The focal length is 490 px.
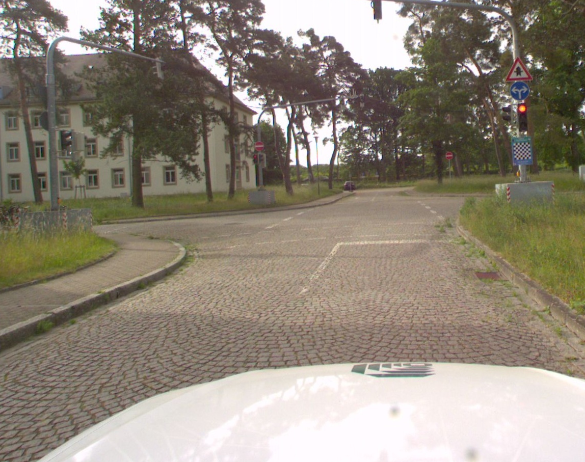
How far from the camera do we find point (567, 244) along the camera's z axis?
6.23 meters

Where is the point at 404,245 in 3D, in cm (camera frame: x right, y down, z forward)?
(259, 32, 1095)

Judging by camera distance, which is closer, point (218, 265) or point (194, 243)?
point (218, 265)

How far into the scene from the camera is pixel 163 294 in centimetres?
819

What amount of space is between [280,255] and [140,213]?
2173 centimetres

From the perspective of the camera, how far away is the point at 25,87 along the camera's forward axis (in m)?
51.7

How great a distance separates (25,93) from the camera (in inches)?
1940

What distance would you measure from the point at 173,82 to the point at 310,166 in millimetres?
40019

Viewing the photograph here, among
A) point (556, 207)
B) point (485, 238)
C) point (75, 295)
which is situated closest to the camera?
point (75, 295)

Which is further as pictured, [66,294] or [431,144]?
[431,144]

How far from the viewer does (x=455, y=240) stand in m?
11.5

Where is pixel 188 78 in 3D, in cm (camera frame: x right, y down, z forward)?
(-613, -937, 3152)

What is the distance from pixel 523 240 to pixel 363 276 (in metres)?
3.30

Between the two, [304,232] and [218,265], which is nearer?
[218,265]

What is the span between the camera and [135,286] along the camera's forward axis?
8823 millimetres

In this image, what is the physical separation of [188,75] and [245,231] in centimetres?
1787

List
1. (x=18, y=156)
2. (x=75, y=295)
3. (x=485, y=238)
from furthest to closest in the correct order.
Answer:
(x=18, y=156) > (x=485, y=238) > (x=75, y=295)

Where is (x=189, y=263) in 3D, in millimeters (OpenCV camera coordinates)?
(-2101, 656, 11504)

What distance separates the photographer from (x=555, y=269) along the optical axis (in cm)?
596

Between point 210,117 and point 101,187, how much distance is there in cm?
3124

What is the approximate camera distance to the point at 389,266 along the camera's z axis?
8.35 m

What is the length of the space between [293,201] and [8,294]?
90.1 ft

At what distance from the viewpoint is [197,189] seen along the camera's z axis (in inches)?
2295
